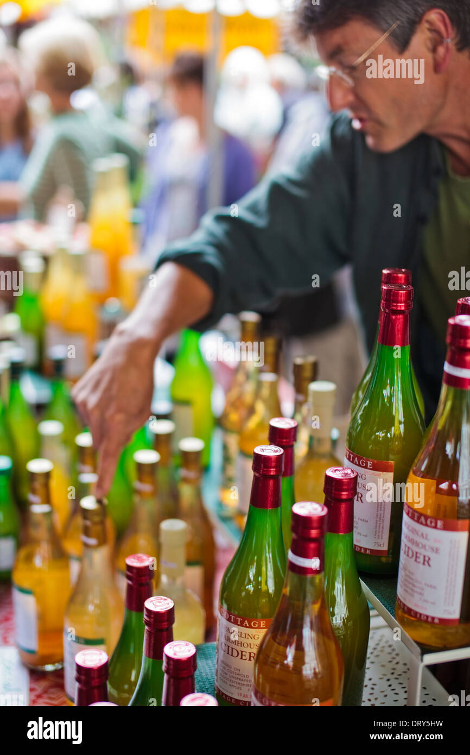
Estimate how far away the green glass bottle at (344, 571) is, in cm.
86.5
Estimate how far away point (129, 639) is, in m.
0.990
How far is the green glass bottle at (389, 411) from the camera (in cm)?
86.0
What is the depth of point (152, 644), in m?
0.803
